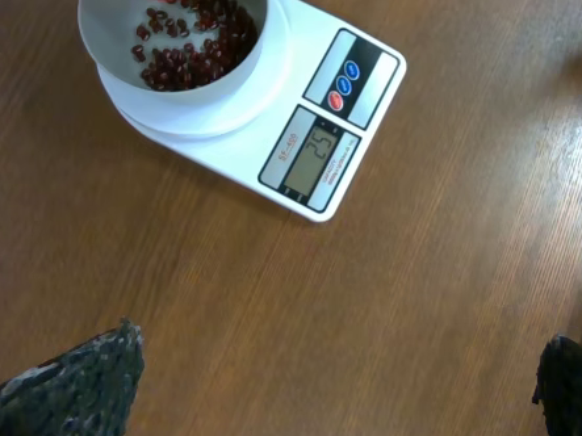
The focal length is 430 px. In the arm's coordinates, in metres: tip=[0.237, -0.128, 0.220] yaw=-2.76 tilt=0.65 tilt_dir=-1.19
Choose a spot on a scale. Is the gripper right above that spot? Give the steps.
Scale: pixel (284, 139)
Going straight down, the gripper lands at: (343, 308)
Offset right in the image ≈ -0.046 m
Offset up in the image ≈ 0.124 m
Image right, in the arm's axes = (cos(yaw), sin(yaw)) = (cos(-2.76), sin(-2.76)) = (-0.928, -0.372)
Image up, in the arm's axes = (-sin(yaw), cos(yaw)) = (0.372, -0.928)
Move = offset right × image right + offset up × image up = -0.046 × (-0.928, -0.372) + 0.124 × (0.372, -0.928) = (0.089, -0.098) m
New position = tip + move = (0.237, -0.128) + (0.089, -0.098) = (0.326, -0.226) m
Distance to move = √(0.089² + (-0.098)²) = 0.132 m
Lined up (within 0.02 m)? 0.132 ≥ 0.02, so no
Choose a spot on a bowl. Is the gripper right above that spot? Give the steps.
Bowl: pixel (112, 8)
Going straight down, the gripper lands at: (343, 308)
Offset right in the image ≈ -0.162 m
Offset up in the image ≈ 0.202 m
Image right, in the arm's axes = (cos(yaw), sin(yaw)) = (cos(-2.76), sin(-2.76)) = (-0.928, -0.372)
Image up, in the arm's axes = (-sin(yaw), cos(yaw)) = (0.372, -0.928)
Move = offset right × image right + offset up × image up = -0.162 × (-0.928, -0.372) + 0.202 × (0.372, -0.928) = (0.225, -0.127) m
New position = tip + move = (0.237, -0.128) + (0.225, -0.127) = (0.462, -0.255) m
Distance to move = √(0.225² + (-0.127)²) = 0.258 m
Lined up (within 0.02 m)? 0.258 ≥ 0.02, so no
